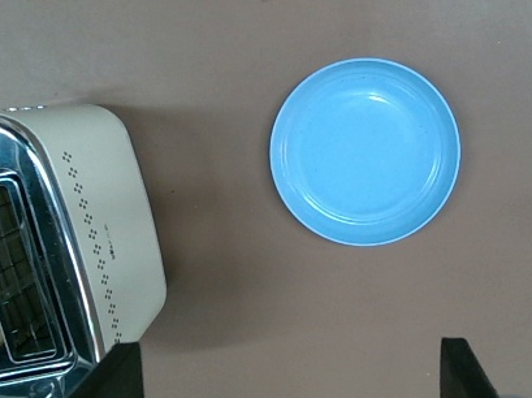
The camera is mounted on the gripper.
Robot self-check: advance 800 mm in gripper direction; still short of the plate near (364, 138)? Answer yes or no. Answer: no
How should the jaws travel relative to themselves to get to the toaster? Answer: 203 mm left, 24 mm up and 208 mm forward, gripper frame.
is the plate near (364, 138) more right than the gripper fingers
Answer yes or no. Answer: yes
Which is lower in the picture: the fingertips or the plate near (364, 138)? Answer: The fingertips are lower in the picture.
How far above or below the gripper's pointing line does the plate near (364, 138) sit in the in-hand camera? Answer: 52 mm up in the tool frame.
